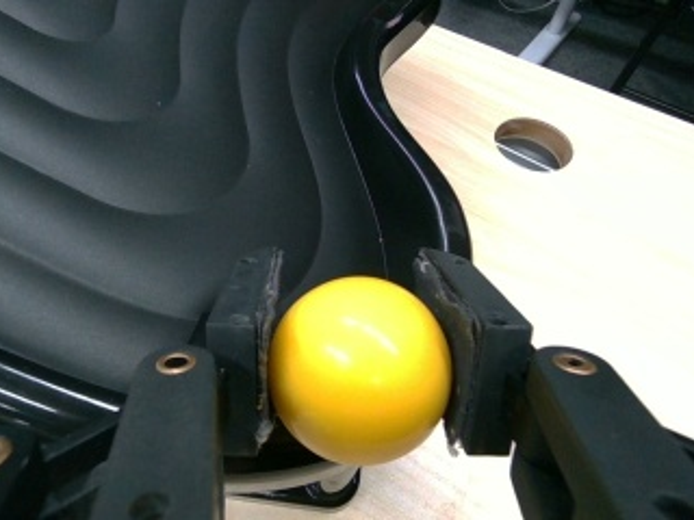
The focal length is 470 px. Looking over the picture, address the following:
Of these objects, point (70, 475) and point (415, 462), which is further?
point (415, 462)

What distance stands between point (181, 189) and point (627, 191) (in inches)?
10.53

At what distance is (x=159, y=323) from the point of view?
0.110 meters

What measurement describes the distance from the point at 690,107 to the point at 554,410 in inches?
63.58

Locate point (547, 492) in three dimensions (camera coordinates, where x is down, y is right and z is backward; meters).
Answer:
(0.034, 0.029, -0.070)

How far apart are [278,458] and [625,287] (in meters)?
0.231

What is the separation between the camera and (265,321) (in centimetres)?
8.0

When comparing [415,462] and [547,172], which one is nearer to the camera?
[415,462]

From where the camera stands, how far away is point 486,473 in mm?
200

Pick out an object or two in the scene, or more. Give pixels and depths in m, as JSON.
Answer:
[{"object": "yellow ball", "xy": [358, 367], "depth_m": 0.078}]

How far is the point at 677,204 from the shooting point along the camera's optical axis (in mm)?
294

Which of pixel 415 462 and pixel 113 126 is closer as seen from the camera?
pixel 113 126

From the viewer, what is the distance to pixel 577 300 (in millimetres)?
251

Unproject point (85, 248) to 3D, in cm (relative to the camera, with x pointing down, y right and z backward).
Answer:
(-0.3, -7.3, -12.5)

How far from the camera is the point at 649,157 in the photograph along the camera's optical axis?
0.315m

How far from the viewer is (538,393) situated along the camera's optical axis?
0.070 metres

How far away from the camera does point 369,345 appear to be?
0.080 meters

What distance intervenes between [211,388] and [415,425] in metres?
0.036
